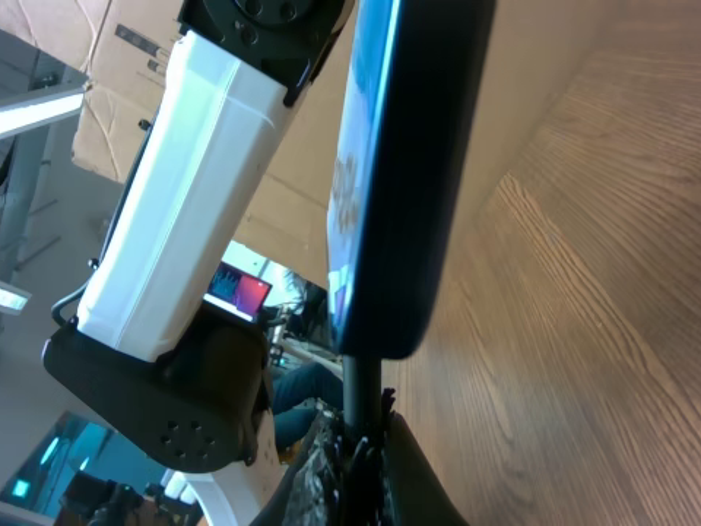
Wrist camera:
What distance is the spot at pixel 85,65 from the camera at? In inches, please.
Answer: 31.7
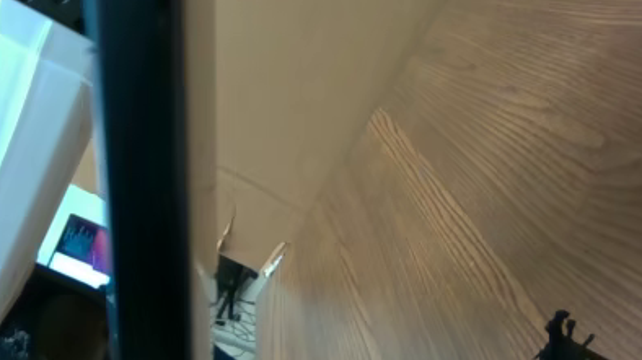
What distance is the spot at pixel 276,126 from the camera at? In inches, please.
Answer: 34.6
